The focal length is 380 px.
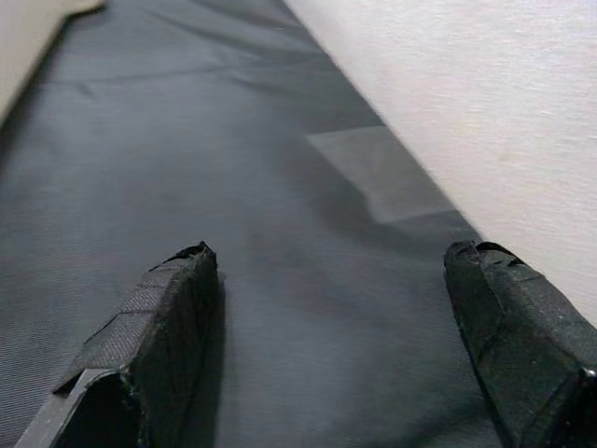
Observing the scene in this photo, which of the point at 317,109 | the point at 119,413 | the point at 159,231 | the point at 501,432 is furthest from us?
the point at 317,109

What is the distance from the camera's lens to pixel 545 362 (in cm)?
6.2

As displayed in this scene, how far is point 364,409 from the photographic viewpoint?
0.082 metres

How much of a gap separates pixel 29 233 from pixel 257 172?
0.083 metres

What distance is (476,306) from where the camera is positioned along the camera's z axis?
0.083 meters

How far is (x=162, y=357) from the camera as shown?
66 millimetres

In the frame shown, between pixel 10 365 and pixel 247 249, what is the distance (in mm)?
67

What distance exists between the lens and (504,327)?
7.3 centimetres

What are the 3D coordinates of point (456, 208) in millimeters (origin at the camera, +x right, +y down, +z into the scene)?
(64, -5, 153)

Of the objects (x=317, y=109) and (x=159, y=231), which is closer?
(x=159, y=231)

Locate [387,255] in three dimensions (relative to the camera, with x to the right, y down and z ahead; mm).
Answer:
(28, 11, 123)

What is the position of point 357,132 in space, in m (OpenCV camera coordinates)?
(0.029, -0.045, 0.191)

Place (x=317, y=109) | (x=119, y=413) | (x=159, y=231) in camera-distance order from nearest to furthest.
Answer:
1. (x=119, y=413)
2. (x=159, y=231)
3. (x=317, y=109)

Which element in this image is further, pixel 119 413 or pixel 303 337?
pixel 303 337

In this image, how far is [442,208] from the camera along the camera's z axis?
5.91 inches

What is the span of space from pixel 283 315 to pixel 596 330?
6.6 centimetres

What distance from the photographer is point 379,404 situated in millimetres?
83

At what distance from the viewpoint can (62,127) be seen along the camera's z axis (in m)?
0.175

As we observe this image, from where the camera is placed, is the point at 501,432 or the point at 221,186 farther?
the point at 221,186

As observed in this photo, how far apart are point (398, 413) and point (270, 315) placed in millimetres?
39

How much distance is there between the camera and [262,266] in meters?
0.115

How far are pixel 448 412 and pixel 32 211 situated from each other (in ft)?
0.464

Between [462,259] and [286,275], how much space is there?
48mm
